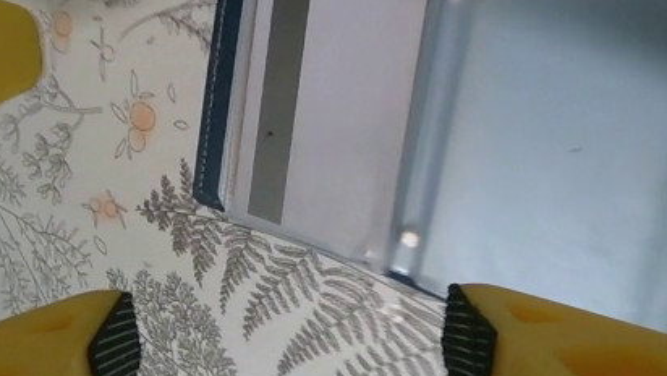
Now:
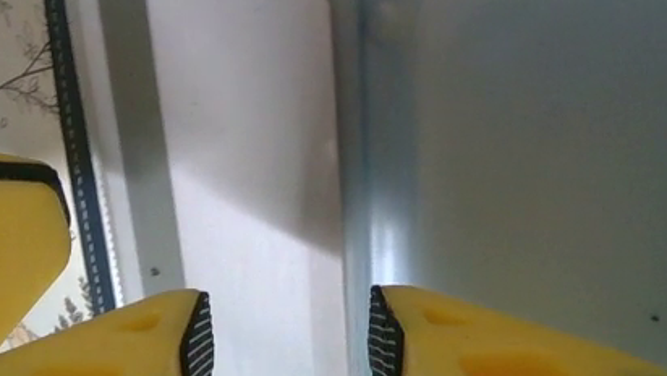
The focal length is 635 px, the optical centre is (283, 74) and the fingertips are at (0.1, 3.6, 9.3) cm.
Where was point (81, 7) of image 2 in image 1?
out of view
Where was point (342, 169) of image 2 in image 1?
[416, 67]
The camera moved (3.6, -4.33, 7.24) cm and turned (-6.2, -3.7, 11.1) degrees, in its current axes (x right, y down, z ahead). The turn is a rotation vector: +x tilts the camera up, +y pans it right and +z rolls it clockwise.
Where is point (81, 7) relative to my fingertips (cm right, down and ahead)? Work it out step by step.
Same point in image 1: out of view, so can't triangulate
Estimated depth ≈ 11.8 cm
Right of the camera = (x - centre x) × depth / focal length = (81 - 283) × 11.8 / 635 = -3.8 cm
Down from the camera = (y - centre y) × depth / focal length = (7 - 74) × 11.8 / 635 = -1.2 cm
From the fingertips = (right, down, depth) - fingertips = (-3.8, -1.2, 11.8) - (0.1, 3.6, 9.3) = (-3.9, -4.8, 2.5) cm
If I closed now, would that point be between the fingertips? no
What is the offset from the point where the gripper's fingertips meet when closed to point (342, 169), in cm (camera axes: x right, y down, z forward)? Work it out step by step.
Same point in image 1: (416, 67)
Lens distortion: small
Corrected for the turn = (416, 67) rotated by (6.2, 3.7, -11.1) degrees = (450, -33)
Disparity in y = -33 - 169 = -202 px
Pixels from centre = -33 - 74 = -107 px
Depth = (focal length × move down - pixels from centre × move ahead) / disparity = (635 × (-4.33) - (-107) × 7.24) / (-202) = (-2749.55 - (-774.68)) / (-202) = -1974.87 / (-202) = 9.8 cm
Right of the camera = (x - centre x) × depth / focal length = (342 - 283) × 9.8 / 635 = 0.9 cm
Down from the camera = (y - centre y) × depth / focal length = (169 - 74) × 9.8 / 635 = 1.5 cm
From the fingertips = (right, down, depth) - fingertips = (0.9, 1.5, 9.8) - (0.1, 3.6, 9.3) = (0.8, -2.1, 0.5) cm
If I closed now, would that point be between the fingertips? maybe
